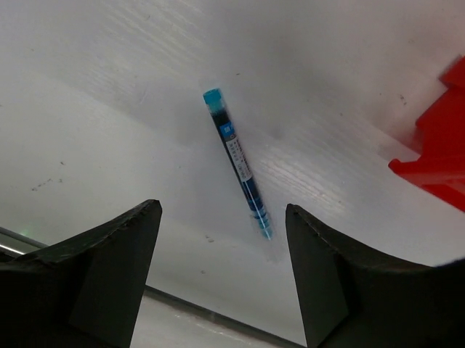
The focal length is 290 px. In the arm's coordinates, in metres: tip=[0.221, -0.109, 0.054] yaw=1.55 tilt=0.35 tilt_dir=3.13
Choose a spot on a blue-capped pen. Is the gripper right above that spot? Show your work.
Blue-capped pen: at (237, 164)
Going straight down, the gripper lands at: (223, 166)
Gap right in the image: about 0.009 m
Gap up in the image: about 0.005 m
Image right, in the arm's axes = (cos(yaw), sin(yaw)) = (cos(1.55), sin(1.55)) = (0.021, 1.000)
Image up, in the arm's axes = (-sin(yaw), cos(yaw)) = (-1.000, 0.021)
Move = gap right * image right + gap up * image up = 0.009 * (0.021, 1.000) + 0.005 * (-1.000, 0.021) = (-0.005, 0.009) m
Target = tip + move = (0.221, -0.109) + (-0.005, 0.009) = (0.216, -0.100) m
Distance to move = sqrt((-0.005)^2 + 0.009^2) = 0.010 m
Lined up (within 0.02 m)? 0.010 < 0.02, so yes
